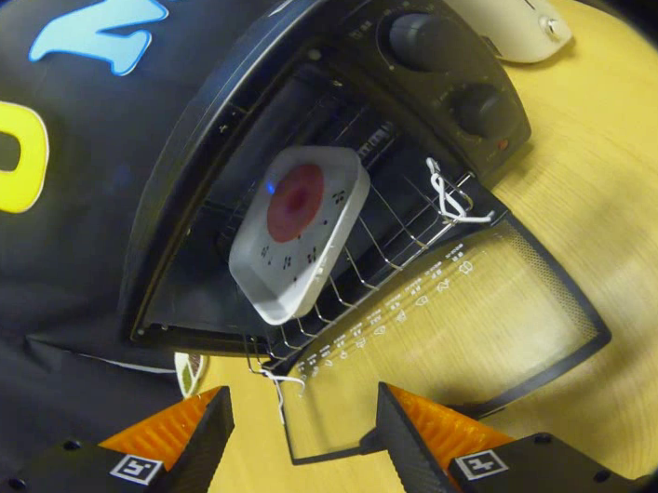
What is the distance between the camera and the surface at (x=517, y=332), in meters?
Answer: Roughly 0.165 m from the viewpoint.
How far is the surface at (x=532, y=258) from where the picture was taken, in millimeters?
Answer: About 174 mm from the camera.
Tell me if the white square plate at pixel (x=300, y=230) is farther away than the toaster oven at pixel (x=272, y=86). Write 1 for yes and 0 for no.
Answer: 1
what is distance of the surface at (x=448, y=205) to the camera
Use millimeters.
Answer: It's 186 mm away.
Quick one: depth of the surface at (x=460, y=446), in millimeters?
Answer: I'd say 76 mm.
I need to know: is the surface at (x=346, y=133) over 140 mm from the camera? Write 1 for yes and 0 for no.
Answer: 1
